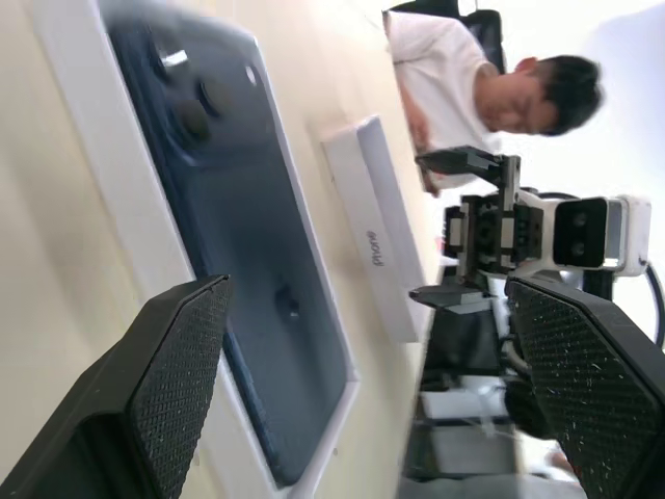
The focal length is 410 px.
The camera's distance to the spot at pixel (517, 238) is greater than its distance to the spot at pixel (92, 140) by 133 millimeters.
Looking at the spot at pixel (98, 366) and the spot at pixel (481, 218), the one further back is the spot at pixel (481, 218).
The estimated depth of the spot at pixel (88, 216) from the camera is 122 millimeters.
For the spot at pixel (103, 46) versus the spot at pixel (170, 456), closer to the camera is the spot at pixel (170, 456).
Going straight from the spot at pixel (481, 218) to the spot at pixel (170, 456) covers 255 millimeters.
